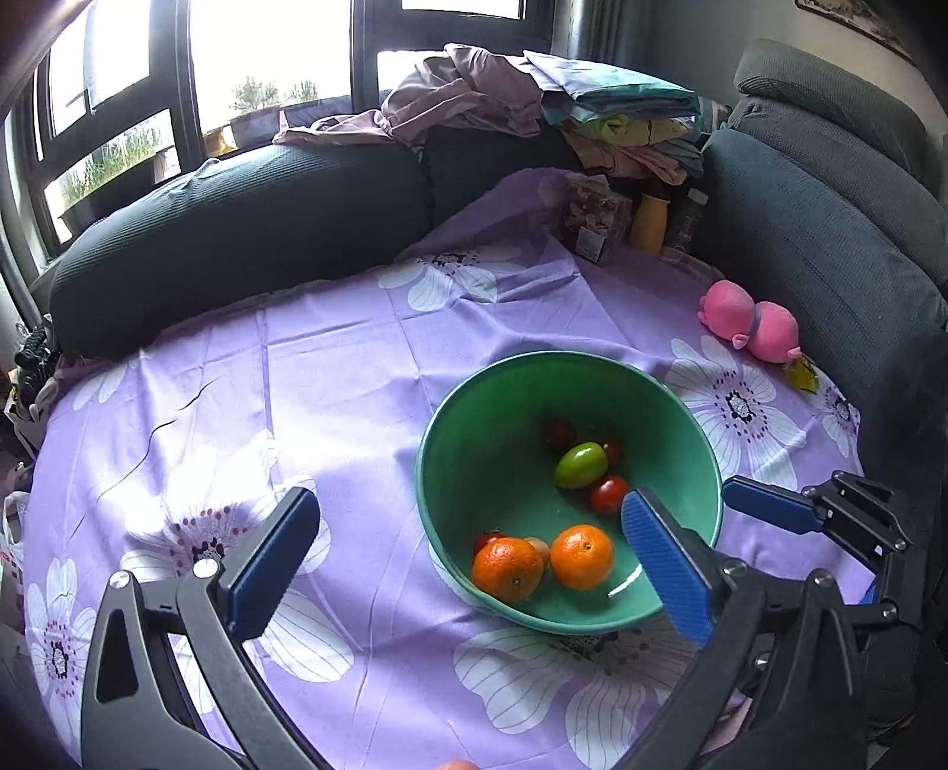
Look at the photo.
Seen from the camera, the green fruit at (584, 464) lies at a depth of 26.5 cm.
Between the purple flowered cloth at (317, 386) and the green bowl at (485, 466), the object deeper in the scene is the purple flowered cloth.
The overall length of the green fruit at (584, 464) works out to 4.6 cm.
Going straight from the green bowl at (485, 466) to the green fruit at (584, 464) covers 8.0 cm.
